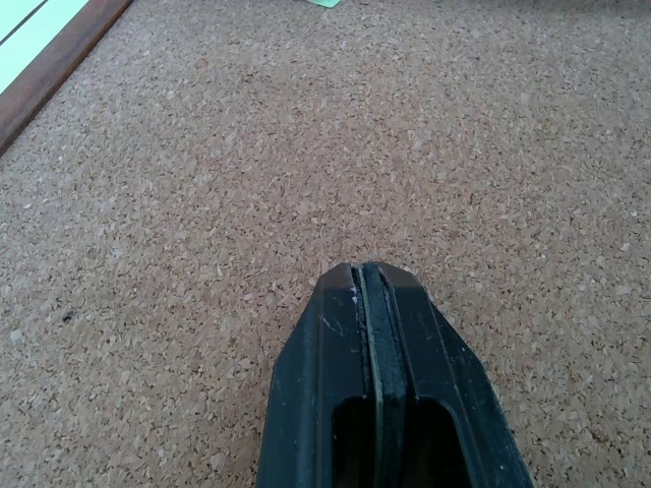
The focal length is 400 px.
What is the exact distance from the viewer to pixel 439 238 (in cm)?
11.2

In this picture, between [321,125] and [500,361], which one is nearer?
[500,361]

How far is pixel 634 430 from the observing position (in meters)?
0.087

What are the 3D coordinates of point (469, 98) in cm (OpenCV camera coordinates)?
(5.0, -5.1, 13.8)

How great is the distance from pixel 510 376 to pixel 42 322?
0.121 m

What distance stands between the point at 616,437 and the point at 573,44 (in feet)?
0.451

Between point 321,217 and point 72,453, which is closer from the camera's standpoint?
point 72,453

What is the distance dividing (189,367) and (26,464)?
4.0cm

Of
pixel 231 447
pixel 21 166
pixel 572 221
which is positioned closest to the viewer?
pixel 231 447

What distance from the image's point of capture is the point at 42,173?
133 mm

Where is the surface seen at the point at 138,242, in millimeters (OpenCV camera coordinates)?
(-54, -1, 117)

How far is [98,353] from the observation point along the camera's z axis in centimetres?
10.2

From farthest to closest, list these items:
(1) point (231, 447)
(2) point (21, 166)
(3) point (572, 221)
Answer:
(2) point (21, 166) → (3) point (572, 221) → (1) point (231, 447)

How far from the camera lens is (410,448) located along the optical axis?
0.205 ft

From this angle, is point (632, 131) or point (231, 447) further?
point (632, 131)

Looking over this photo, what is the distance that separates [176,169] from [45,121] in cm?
6.0

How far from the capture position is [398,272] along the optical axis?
0.293 ft

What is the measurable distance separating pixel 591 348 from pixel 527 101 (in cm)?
8.5

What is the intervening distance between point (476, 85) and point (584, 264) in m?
0.073

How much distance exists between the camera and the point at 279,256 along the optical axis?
0.112m

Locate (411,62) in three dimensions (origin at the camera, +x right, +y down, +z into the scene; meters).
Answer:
(0.032, -0.068, 0.149)

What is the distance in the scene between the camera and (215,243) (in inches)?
4.54

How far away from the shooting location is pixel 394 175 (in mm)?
124
